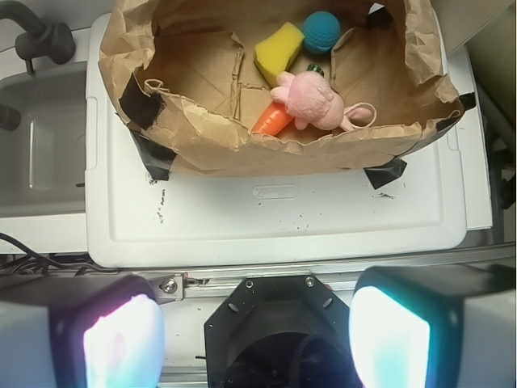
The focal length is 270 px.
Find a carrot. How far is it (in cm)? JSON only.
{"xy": [273, 120], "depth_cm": 26.4}
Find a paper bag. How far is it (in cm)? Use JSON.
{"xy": [202, 145], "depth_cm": 16.5}
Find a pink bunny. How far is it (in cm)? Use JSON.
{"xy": [313, 102], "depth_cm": 23.5}
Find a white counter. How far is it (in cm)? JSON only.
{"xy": [283, 218], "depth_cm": 27.7}
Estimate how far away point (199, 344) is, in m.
0.271
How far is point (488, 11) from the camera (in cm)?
20.9
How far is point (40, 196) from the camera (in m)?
0.291
